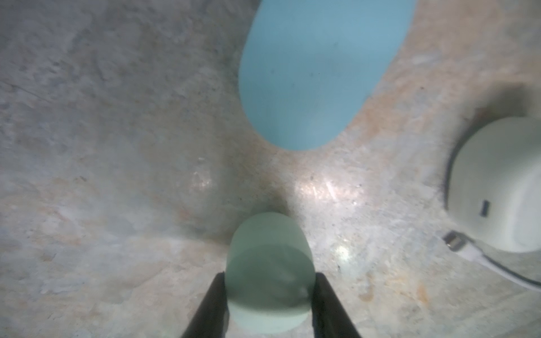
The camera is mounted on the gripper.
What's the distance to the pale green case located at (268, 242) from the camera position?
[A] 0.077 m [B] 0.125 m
A
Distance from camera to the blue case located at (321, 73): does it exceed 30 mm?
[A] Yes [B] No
A
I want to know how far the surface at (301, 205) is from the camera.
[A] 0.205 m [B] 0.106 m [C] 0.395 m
B
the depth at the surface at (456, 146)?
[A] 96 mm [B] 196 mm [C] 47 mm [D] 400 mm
A
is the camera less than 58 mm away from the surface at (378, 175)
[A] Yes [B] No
B
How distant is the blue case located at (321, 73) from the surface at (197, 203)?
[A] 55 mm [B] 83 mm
B
